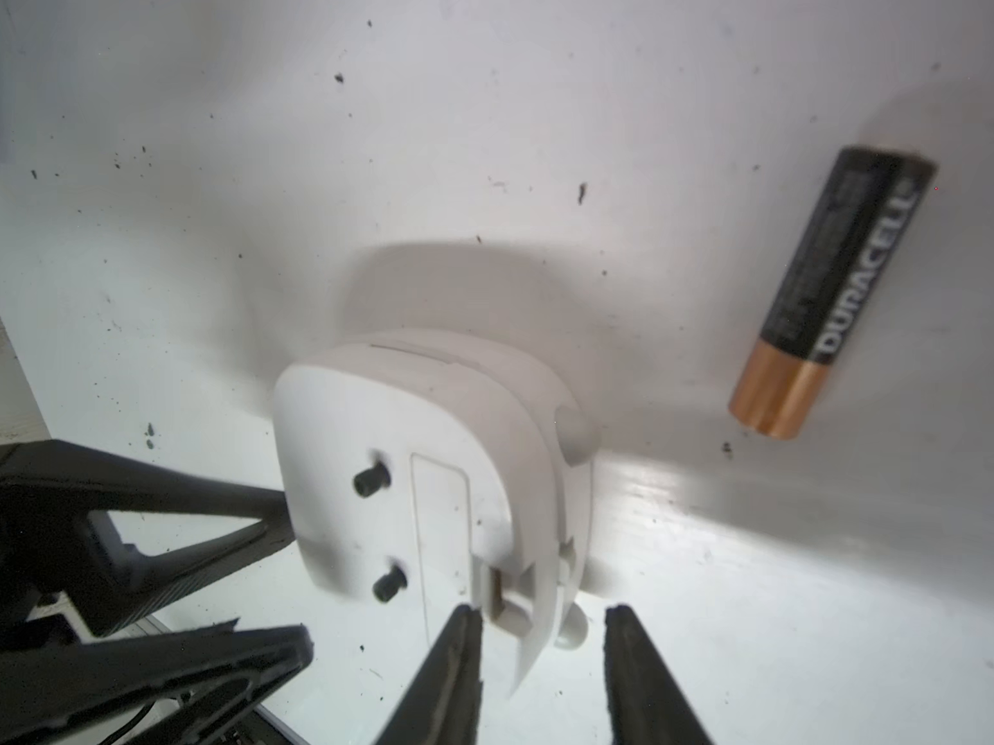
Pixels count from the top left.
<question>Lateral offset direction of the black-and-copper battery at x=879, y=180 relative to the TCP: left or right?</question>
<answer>right</answer>
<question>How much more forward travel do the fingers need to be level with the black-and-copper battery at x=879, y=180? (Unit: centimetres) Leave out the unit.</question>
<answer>0.9</answer>
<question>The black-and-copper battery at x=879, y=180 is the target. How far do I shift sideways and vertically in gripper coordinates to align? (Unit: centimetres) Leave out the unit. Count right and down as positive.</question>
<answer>[5.2, -8.4]</answer>
